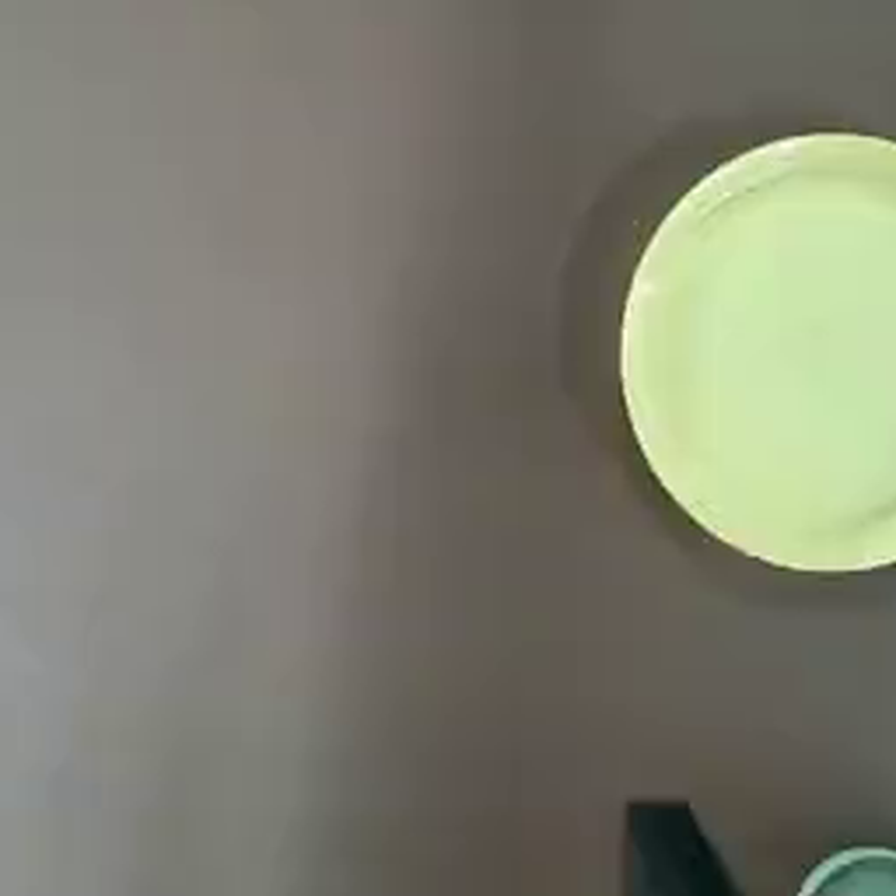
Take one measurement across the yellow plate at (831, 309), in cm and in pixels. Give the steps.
Actual size ≈ 18.5 cm
Edges: (833, 134), (833, 568)
Size in pixels = 568 - 134 = 434 px
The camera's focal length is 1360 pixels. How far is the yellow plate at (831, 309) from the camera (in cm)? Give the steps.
Depth = focal length * actual size / size in pixels = 1360 * 18.5 / 434 = 58.0 cm
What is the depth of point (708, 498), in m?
0.580
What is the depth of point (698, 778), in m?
0.590
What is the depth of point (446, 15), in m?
0.585
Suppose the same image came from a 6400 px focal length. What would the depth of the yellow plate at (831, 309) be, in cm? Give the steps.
Depth = focal length * actual size / size in pixels = 6400 * 18.5 / 434 = 272.8 cm
